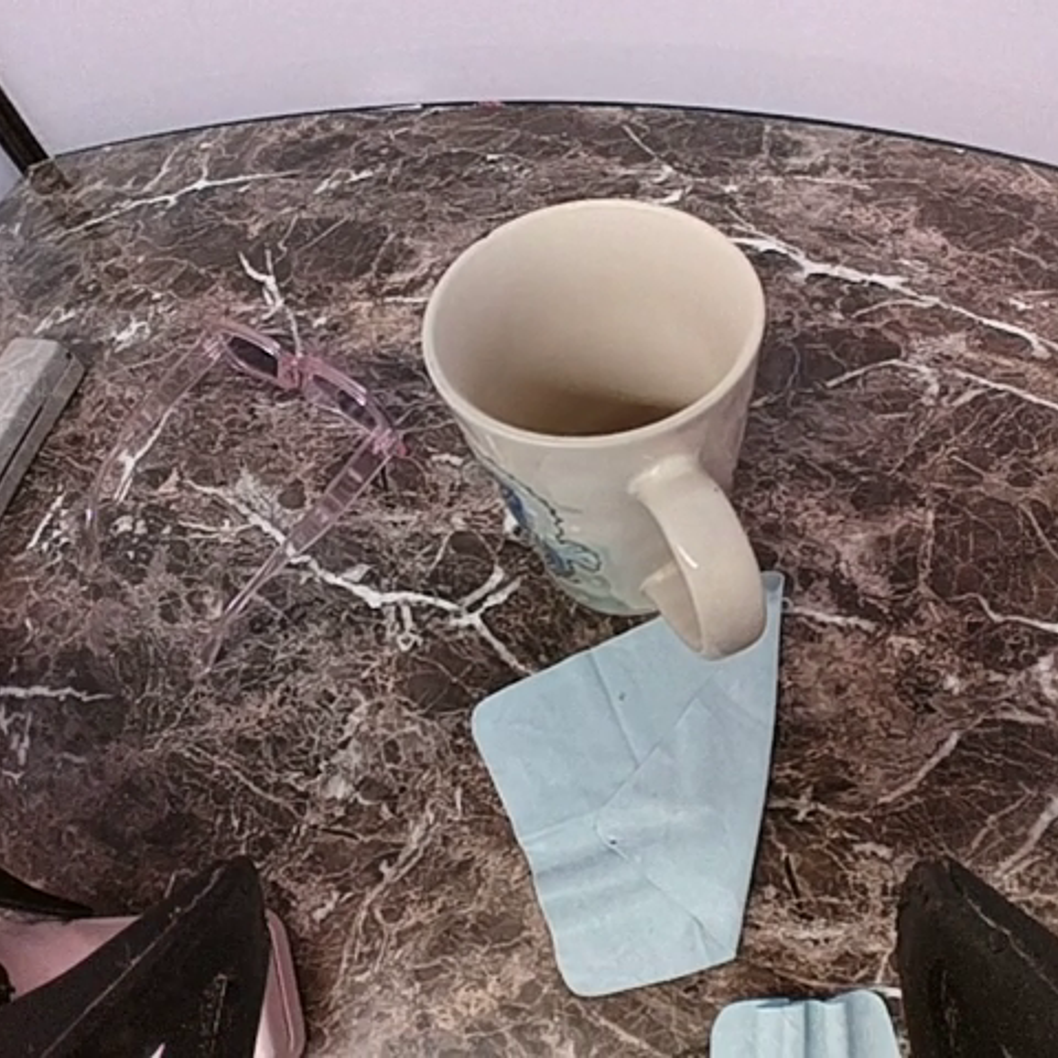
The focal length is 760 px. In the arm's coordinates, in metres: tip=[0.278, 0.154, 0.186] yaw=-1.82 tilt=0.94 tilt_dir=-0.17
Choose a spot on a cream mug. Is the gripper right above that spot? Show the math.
Cream mug: at (591, 331)
Going straight down, the gripper lands at: (641, 907)
Error right in the image ≈ -0.006 m
Error up in the image ≈ 0.178 m
Image right, in the arm's axes = (cos(yaw), sin(yaw)) = (cos(-1.82), sin(-1.82)) = (-0.247, -0.969)
Image up, in the arm's axes = (-sin(yaw), cos(yaw)) = (0.969, -0.247)
Move = error right · image right + error up · image up = -0.006 · (-0.247, -0.969) + 0.178 · (0.969, -0.247) = (0.174, -0.038) m
Goal = tip + move = (0.278, 0.154) + (0.174, -0.038) = (0.452, 0.116) m
Length of the move = √(0.174² + (-0.038)²) = 0.178 m
Lined up (within 0.02 m)? 0.178 ≥ 0.02, so no
